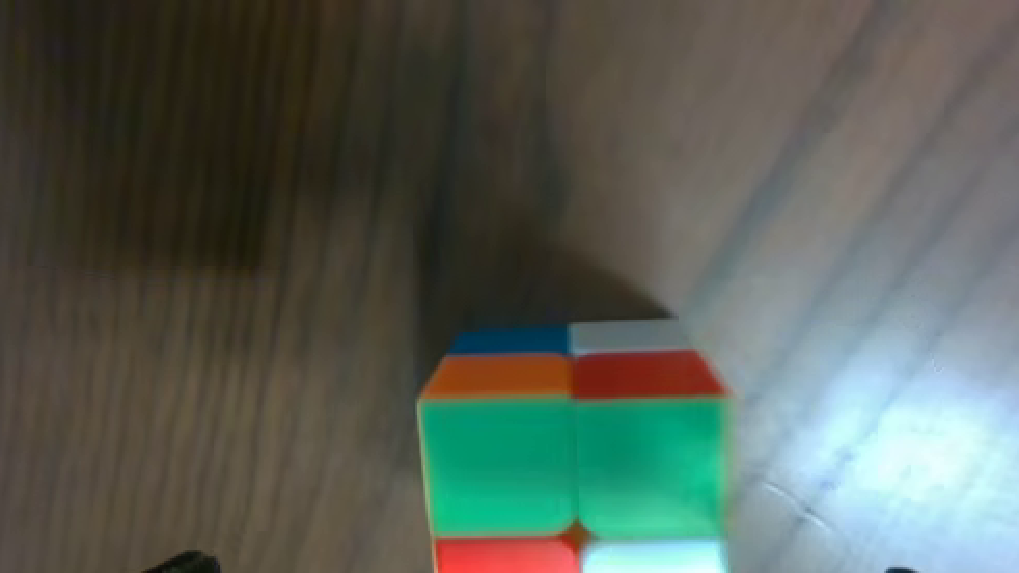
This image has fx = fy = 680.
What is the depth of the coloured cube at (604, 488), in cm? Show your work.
Physical span ≈ 4.8 cm
Edge pixels: (426, 488), (727, 488)
Span in pixels = 727 - 426 = 301 px
Depth = focal length × physical span / span in pixels = 680 × 4.8 / 301 = 10.8 cm
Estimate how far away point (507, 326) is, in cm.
15.3
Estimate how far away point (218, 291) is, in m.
0.154
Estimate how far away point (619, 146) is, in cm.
14.0
